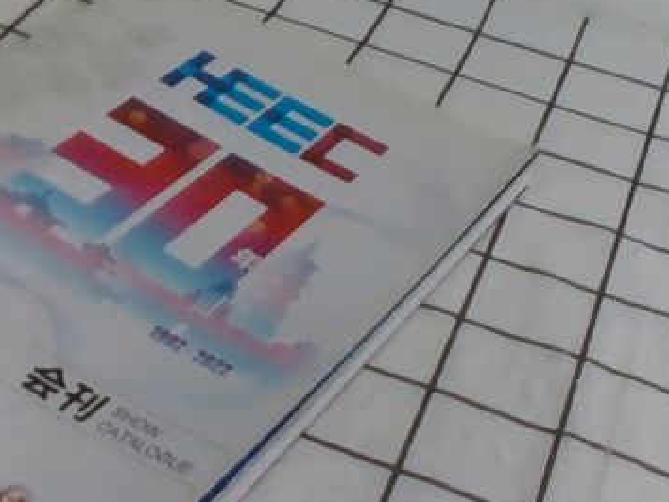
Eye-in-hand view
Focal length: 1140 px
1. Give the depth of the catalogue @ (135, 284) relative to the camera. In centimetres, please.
Close to 41.8 centimetres.
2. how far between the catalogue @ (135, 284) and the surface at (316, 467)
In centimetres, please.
Around 9.8 centimetres, point to point.
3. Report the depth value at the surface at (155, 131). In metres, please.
About 0.482 metres.
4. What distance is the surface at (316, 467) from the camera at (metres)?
Around 0.379 metres.
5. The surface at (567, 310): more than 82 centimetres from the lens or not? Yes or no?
No.
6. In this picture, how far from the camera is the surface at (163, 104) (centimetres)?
Somewhere near 49.5 centimetres.
